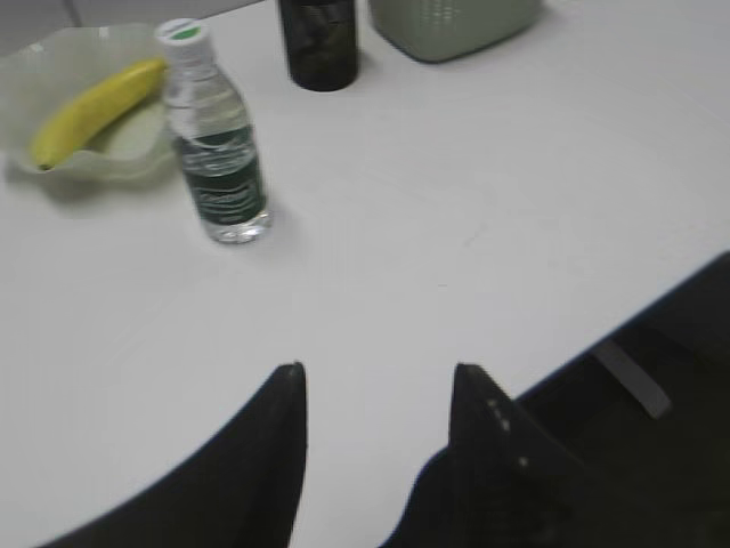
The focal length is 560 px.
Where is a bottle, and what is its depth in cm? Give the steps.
Pixel: (209, 122)
Edges: (172, 139), (250, 121)
Apparent span = √((250 - 172)² + (139 - 121)²) = 80 px
Physical span ≈ 5.3 cm
Distance from the camera = focal length × physical span / apparent span = 560 × 5.3 / 80 = 37.1 cm
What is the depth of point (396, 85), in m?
0.594
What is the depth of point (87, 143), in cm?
52.7
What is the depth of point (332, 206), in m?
0.481
